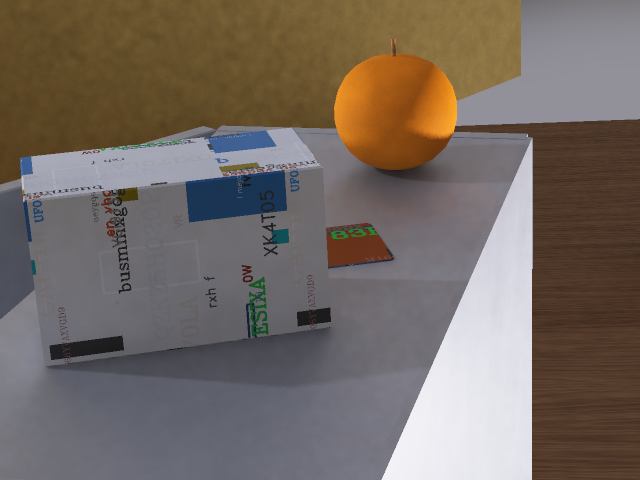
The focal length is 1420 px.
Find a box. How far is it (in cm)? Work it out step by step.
Position in the image: (176, 244)
Edge pixels: (31, 262), (325, 229)
Size in the image = sqrt((325 - 31)^2 + (262 - 229)^2) = 296 px
Real size: about 12.3 cm
Distance from the camera = focal length * real size / size in the image = 1420 * 12.3 / 296 = 59.0 cm
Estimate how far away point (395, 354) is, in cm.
58.9
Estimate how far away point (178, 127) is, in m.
4.587
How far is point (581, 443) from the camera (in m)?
3.090
